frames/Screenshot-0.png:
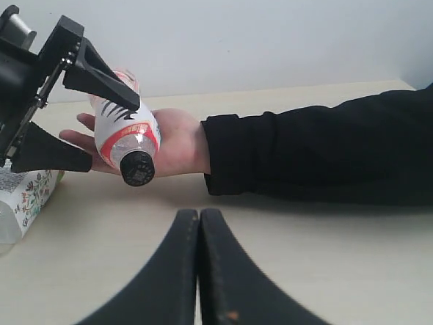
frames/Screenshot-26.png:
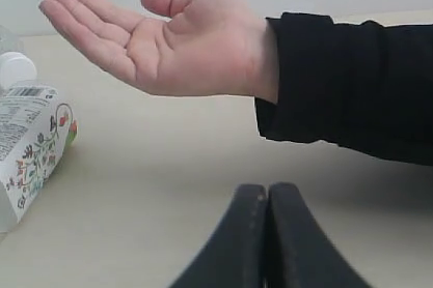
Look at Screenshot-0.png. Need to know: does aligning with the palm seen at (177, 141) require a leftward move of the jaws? Yes.
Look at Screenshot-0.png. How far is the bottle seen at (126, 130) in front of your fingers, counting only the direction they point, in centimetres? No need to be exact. 19 cm.
